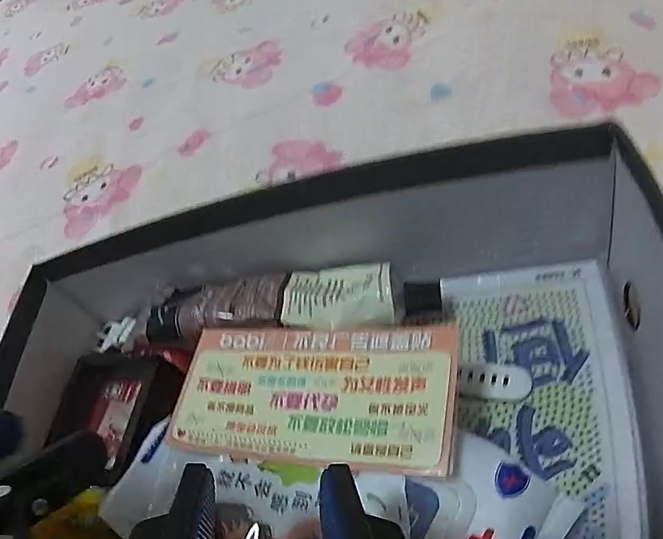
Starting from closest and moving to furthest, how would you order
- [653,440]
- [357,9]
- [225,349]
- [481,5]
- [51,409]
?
[653,440] → [225,349] → [51,409] → [481,5] → [357,9]

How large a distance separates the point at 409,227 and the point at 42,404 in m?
0.208

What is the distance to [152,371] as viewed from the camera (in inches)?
8.95

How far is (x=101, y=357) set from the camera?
0.835 ft

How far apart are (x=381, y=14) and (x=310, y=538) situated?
44.1cm

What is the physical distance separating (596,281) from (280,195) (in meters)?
0.140

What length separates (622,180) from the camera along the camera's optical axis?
16.9 cm

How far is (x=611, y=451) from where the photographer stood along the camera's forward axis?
0.154 metres

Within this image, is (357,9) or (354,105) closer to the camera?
(354,105)

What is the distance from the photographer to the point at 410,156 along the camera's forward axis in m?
0.184

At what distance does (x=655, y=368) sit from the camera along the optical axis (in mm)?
158

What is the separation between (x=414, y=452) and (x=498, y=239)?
4.01 inches

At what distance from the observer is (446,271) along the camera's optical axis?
223mm

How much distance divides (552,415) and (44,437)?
0.814 ft

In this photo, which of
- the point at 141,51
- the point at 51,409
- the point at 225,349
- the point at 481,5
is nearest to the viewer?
the point at 225,349

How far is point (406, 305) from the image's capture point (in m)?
0.204

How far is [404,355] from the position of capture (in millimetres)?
169

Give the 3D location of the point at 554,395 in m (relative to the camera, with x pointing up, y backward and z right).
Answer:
(-0.045, -0.176, 0.088)

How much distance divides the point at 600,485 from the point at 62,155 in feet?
1.691

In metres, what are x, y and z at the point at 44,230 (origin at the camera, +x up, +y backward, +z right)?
(0.042, -0.385, -0.247)

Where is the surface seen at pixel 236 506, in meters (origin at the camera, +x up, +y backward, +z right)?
(-0.080, -0.153, -0.031)

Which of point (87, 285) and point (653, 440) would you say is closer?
point (653, 440)

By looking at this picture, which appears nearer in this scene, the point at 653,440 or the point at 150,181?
the point at 653,440
